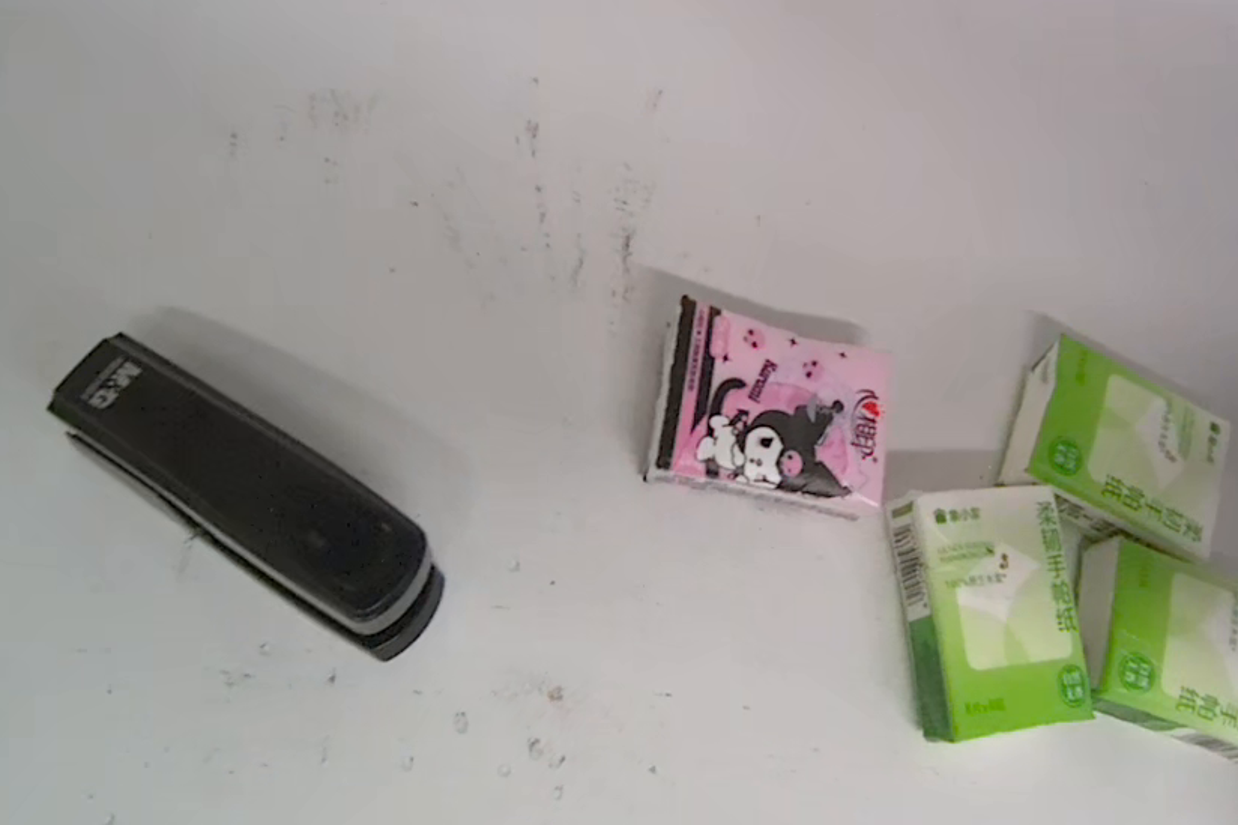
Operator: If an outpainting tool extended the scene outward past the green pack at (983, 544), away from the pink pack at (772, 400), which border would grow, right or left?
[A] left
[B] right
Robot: B
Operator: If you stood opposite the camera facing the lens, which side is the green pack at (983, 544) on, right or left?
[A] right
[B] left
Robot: B
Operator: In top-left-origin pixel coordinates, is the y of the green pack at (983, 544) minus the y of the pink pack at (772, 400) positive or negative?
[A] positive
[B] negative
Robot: A
